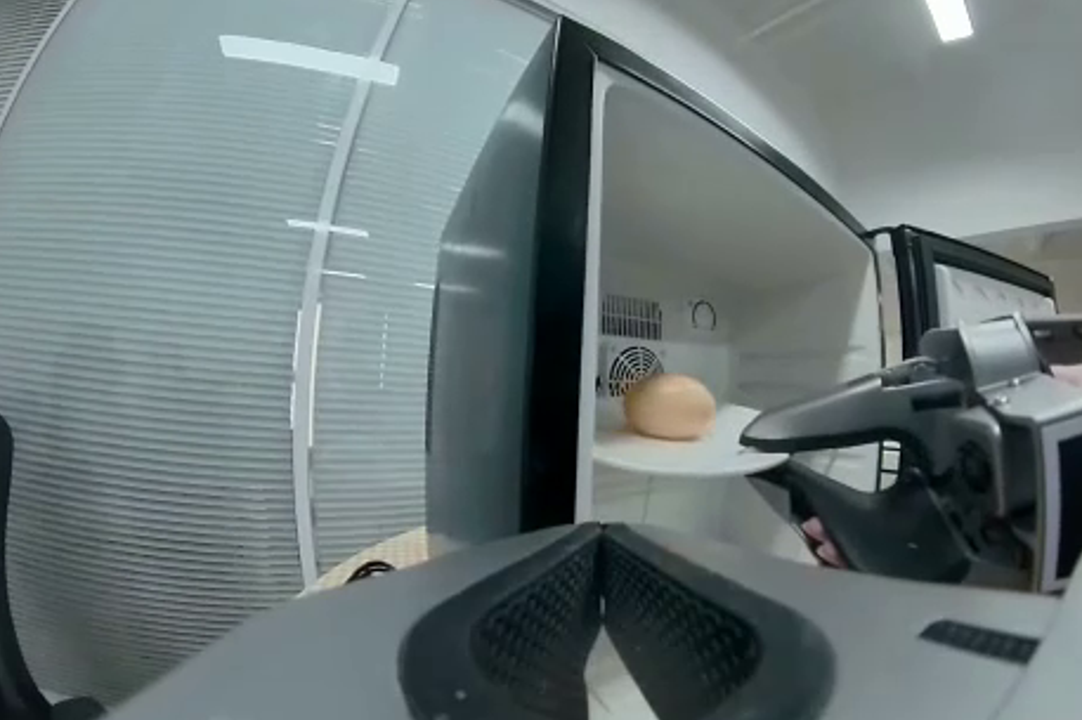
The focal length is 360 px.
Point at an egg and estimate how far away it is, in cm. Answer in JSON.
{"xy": [665, 407], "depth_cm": 23.3}
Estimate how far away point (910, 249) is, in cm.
30.2
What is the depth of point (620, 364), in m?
0.391
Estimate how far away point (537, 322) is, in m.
0.127
